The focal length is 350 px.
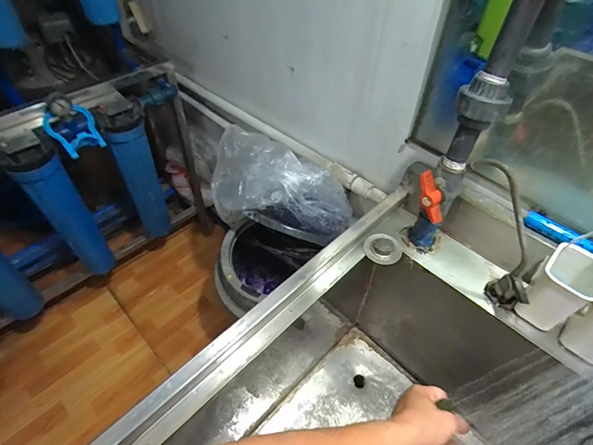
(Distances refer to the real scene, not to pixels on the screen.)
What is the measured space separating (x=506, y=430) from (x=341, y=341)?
41.8 centimetres

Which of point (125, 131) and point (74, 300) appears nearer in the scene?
point (125, 131)

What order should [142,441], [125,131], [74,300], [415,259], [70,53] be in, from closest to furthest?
1. [142,441]
2. [415,259]
3. [125,131]
4. [70,53]
5. [74,300]

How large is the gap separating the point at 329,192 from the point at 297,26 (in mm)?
414

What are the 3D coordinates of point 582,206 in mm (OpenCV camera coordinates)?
(501, -29, 618)

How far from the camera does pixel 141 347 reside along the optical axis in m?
1.53

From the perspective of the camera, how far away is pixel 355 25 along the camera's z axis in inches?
28.47

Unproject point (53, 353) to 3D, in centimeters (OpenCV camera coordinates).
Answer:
(-103.1, 55.7, 149.6)

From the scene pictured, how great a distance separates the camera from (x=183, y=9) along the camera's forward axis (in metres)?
1.20

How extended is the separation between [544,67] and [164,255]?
5.763 feet

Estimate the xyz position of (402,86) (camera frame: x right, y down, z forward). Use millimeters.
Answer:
(210, -270, 701)

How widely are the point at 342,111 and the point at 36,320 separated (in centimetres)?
163.1

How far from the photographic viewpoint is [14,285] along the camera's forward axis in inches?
45.84

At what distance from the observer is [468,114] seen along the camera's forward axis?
1.628ft

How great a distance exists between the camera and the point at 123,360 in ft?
4.90

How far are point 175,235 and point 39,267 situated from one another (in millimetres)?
613

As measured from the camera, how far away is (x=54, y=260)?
5.262 feet

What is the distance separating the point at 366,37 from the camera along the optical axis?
712 millimetres

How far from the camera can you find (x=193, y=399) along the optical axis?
0.49 m

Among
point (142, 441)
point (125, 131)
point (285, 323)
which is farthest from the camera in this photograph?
point (125, 131)

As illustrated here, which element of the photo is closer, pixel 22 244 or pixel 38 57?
pixel 38 57

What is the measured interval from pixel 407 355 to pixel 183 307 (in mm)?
1088

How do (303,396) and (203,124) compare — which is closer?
(303,396)
